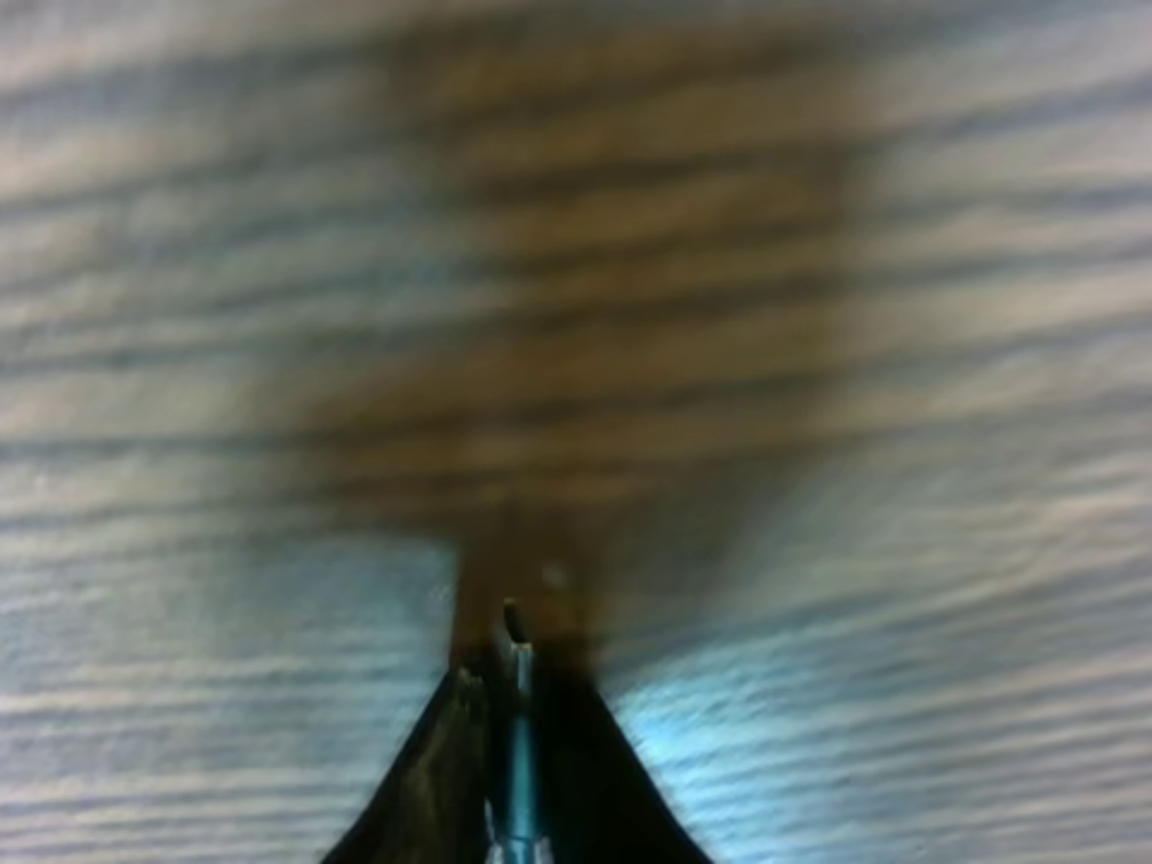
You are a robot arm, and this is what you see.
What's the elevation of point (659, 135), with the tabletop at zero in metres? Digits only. 0.000
